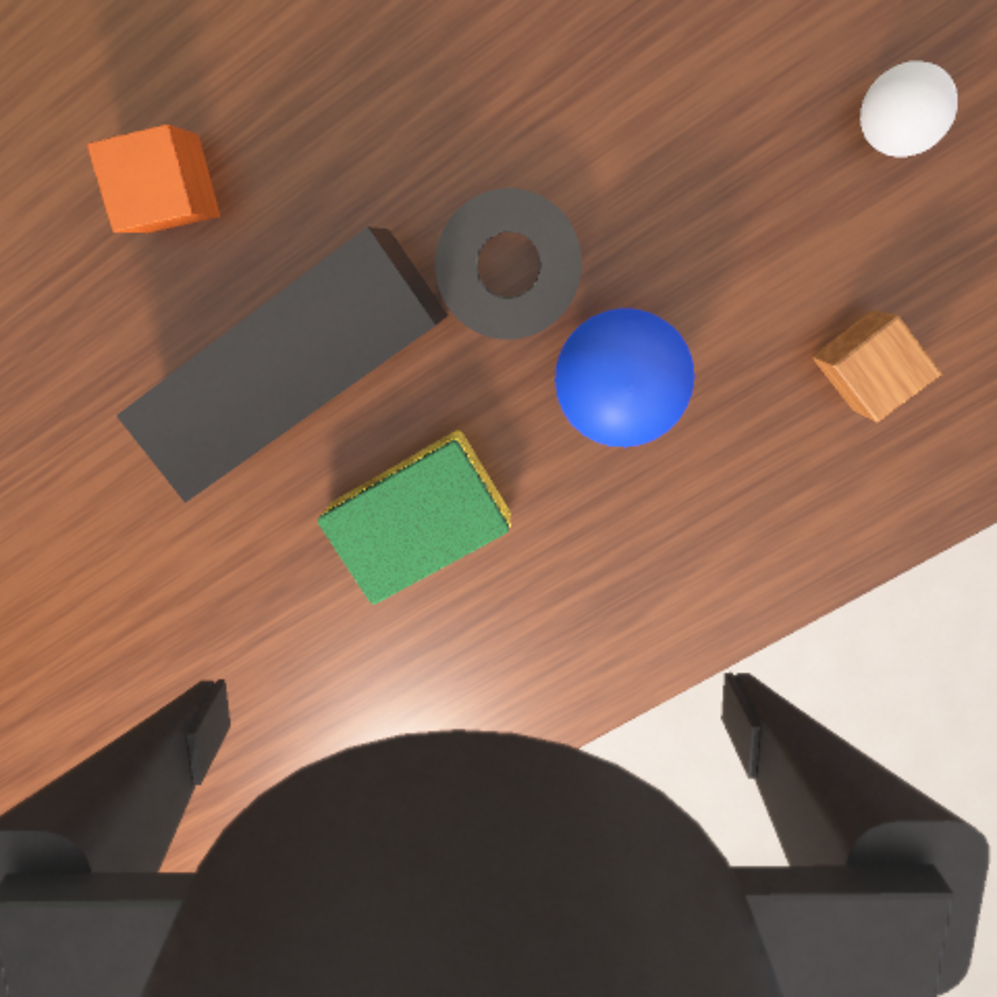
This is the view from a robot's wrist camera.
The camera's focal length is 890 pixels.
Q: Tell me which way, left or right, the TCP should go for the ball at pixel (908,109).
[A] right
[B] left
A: [A] right
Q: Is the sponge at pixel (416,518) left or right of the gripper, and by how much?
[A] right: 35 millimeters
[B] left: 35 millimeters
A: [B] left: 35 millimeters
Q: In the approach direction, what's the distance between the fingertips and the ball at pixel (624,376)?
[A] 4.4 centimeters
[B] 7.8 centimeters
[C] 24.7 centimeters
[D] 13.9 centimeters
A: [C] 24.7 centimeters
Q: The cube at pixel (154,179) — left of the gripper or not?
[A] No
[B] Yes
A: [B] Yes
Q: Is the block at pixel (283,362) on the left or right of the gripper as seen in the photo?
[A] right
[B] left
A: [B] left
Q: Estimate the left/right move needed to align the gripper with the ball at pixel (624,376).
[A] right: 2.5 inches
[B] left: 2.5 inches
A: [A] right: 2.5 inches
